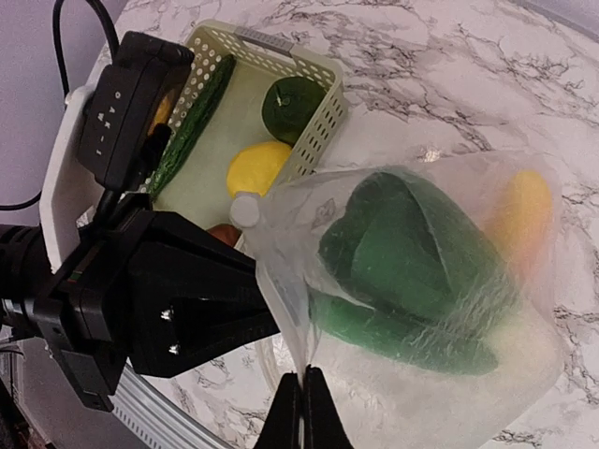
the point at (x=175, y=337) depth from viewpoint: 12 cm
the point at (x=157, y=96) depth from viewpoint: 9 cm
the point at (x=180, y=363) depth from viewpoint: 13 cm
the point at (x=285, y=409) depth from viewpoint: 7 cm
the point at (x=511, y=46) depth from viewpoint: 28 cm
the point at (x=151, y=261) depth from viewpoint: 11 cm
